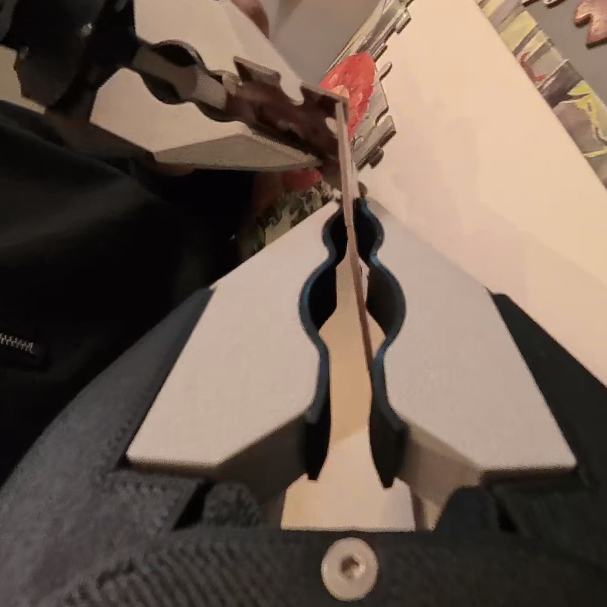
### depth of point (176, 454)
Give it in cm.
It's roughly 7.0 cm from the lens.

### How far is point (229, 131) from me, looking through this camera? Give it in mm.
Looks like 151 mm.

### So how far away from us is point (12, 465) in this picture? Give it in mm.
Depth: 247 mm.

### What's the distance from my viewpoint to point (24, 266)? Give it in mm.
Around 279 mm.

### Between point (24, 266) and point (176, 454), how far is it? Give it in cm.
About 25.2 cm, straight-line.

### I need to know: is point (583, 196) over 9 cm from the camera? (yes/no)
yes

